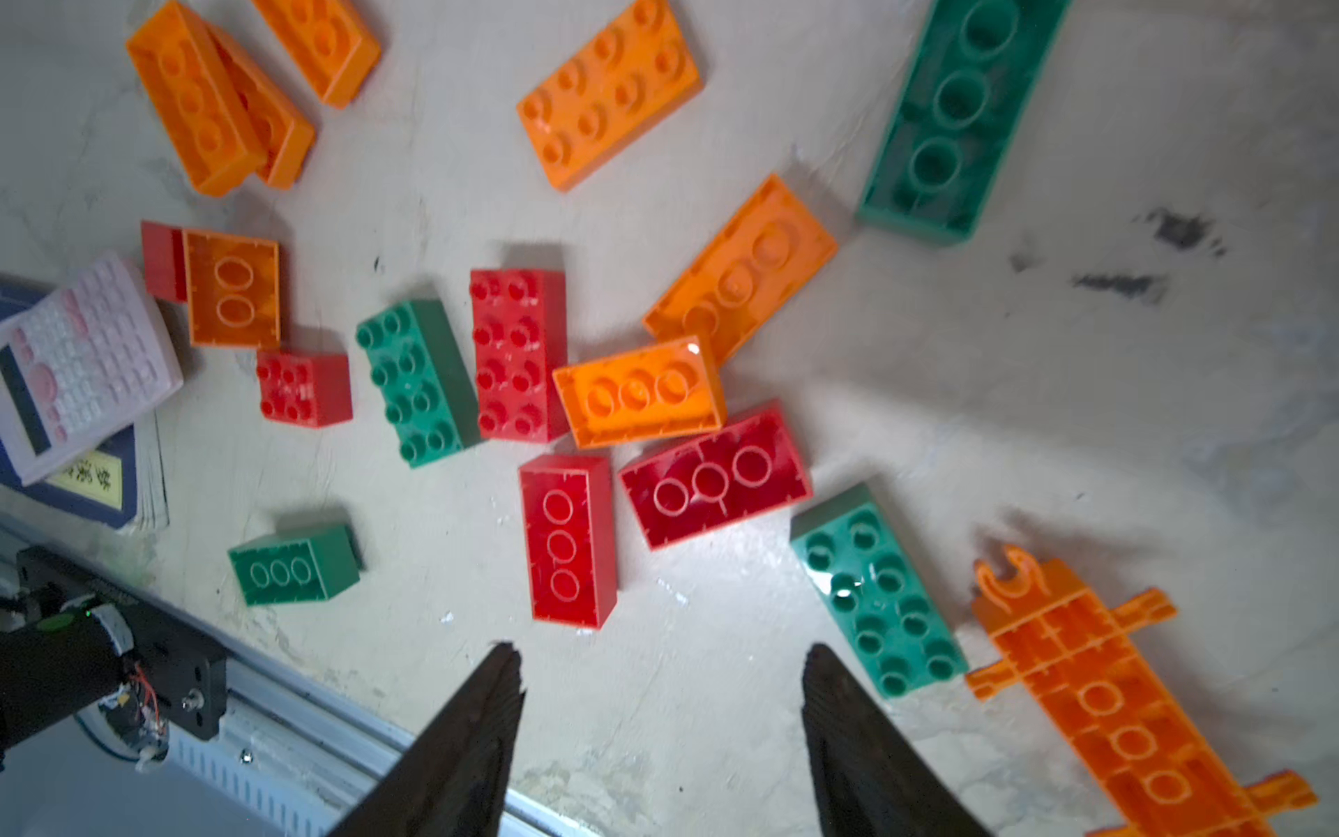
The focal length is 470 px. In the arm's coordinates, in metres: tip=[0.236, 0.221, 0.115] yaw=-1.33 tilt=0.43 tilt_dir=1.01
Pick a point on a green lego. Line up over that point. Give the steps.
Green lego: pixel (420, 376)
Spot straight below the gripper: (724, 528)
Offset right in the picture ~ -0.132 m
Offset up in the picture ~ 0.048 m
Picture right, in the arm's axes = (cos(yaw), sin(yaw)) = (cos(-1.33), sin(-1.33)) = (0.238, -0.971)
Picture up, in the arm's axes = (-sin(yaw), cos(yaw)) = (0.971, 0.238)
Move = offset right * picture right + offset up * picture up = -0.132 * (0.238, -0.971) + 0.048 * (0.971, 0.238) = (0.015, 0.140) m
New position = tip + move = (0.236, 0.221) + (0.015, 0.140) = (0.251, 0.361) m
Distance to move = sqrt(0.015**2 + 0.140**2) = 0.141 m
Lined up before moving (within 0.02 m)? 0.141 >= 0.02, so no
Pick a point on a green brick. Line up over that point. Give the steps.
Green brick: pixel (987, 42)
Spot straight below the gripper: (724, 528)
Offset right in the picture ~ 0.070 m
Offset up in the picture ~ 0.137 m
Picture right, in the arm's axes = (cos(yaw), sin(yaw)) = (cos(-1.33), sin(-1.33)) = (0.238, -0.971)
Picture up, in the arm's axes = (-sin(yaw), cos(yaw)) = (0.971, 0.238)
Move = offset right * picture right + offset up * picture up = 0.070 * (0.238, -0.971) + 0.137 * (0.971, 0.238) = (0.150, -0.035) m
New position = tip + move = (0.236, 0.221) + (0.150, -0.035) = (0.386, 0.186) m
Distance to move = sqrt(0.150**2 + (-0.035)**2) = 0.154 m
Lined up before moving (within 0.02 m)? 0.154 >= 0.02, so no
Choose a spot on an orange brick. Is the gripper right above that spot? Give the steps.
Orange brick: pixel (625, 82)
Spot straight below the gripper: (724, 528)
Offset right in the picture ~ -0.037 m
Offset up in the picture ~ 0.143 m
Picture right, in the arm's axes = (cos(yaw), sin(yaw)) = (cos(-1.33), sin(-1.33)) = (0.238, -0.971)
Picture up, in the arm's axes = (-sin(yaw), cos(yaw)) = (0.971, 0.238)
Move = offset right * picture right + offset up * picture up = -0.037 * (0.238, -0.971) + 0.143 * (0.971, 0.238) = (0.130, 0.070) m
New position = tip + move = (0.236, 0.221) + (0.130, 0.070) = (0.366, 0.291) m
Distance to move = sqrt(0.130**2 + 0.070**2) = 0.148 m
Lined up (within 0.02 m)? 0.148 >= 0.02, so no
